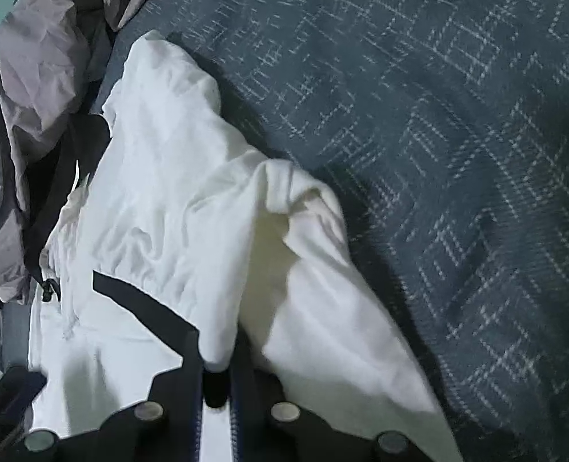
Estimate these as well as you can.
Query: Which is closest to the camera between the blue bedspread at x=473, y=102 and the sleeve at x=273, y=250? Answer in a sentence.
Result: That's the blue bedspread.
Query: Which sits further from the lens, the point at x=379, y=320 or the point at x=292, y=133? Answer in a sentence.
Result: That's the point at x=292, y=133.
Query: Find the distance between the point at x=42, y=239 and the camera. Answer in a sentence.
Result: That's 0.38 meters.
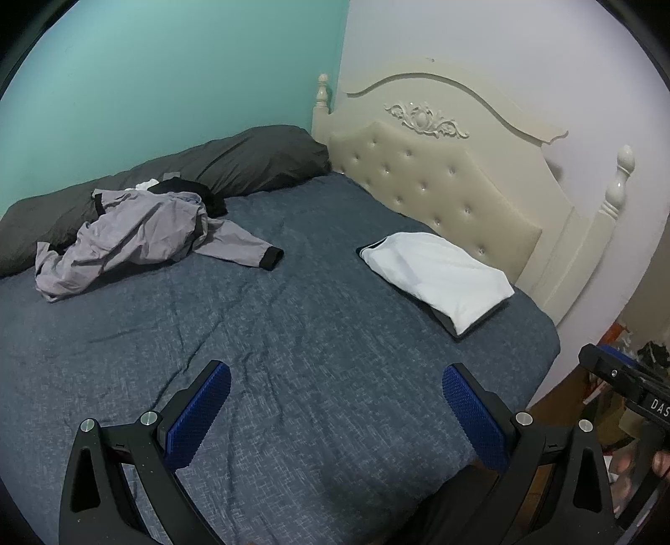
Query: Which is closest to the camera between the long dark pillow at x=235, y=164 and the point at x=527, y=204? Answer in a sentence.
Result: That's the point at x=527, y=204.
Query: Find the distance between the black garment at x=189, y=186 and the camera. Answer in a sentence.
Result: That's 0.79 meters.
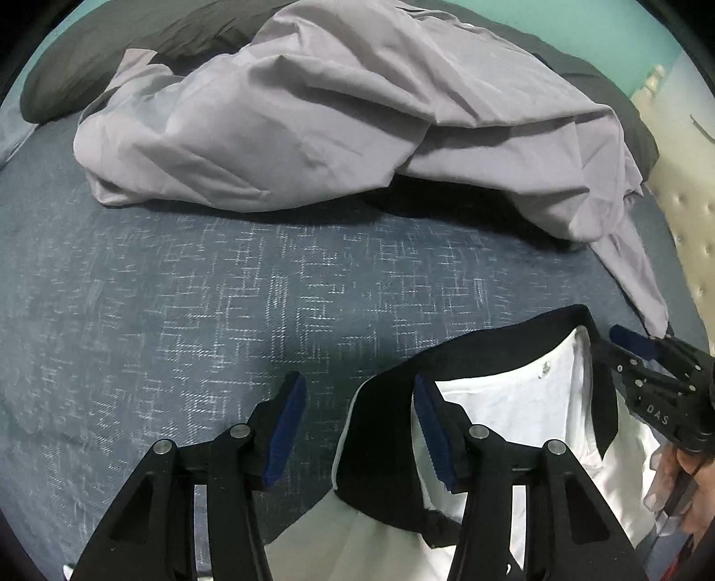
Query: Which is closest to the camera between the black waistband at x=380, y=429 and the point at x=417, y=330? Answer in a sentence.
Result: That's the black waistband at x=380, y=429.
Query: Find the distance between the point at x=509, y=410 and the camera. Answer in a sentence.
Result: That's 0.15 meters.
